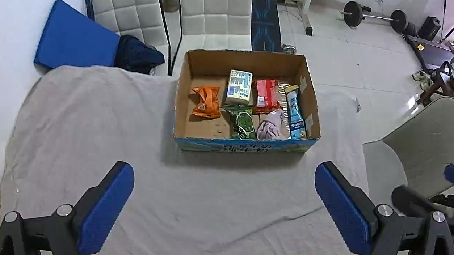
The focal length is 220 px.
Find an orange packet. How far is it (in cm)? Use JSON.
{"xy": [206, 101], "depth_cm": 56.8}
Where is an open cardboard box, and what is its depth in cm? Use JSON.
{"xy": [182, 101], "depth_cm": 54.9}
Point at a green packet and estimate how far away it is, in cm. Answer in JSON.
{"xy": [243, 123], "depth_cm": 54.4}
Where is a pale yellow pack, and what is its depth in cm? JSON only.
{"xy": [238, 86], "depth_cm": 59.3}
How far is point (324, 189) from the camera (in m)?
0.10
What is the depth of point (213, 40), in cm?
120.4
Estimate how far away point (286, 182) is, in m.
0.50
